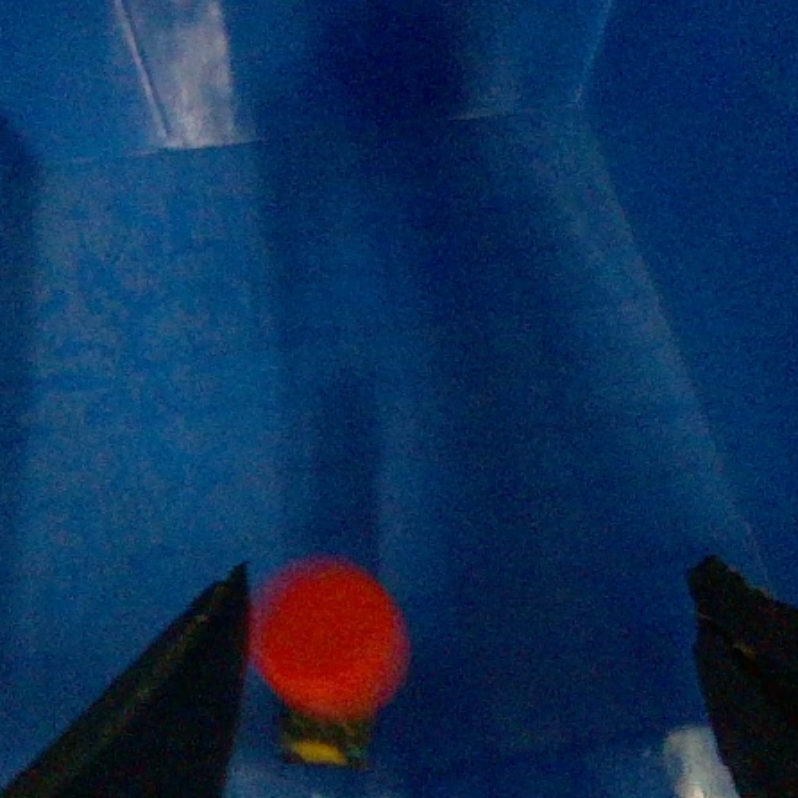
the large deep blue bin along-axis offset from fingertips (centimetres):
25.0
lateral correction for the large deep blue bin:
right
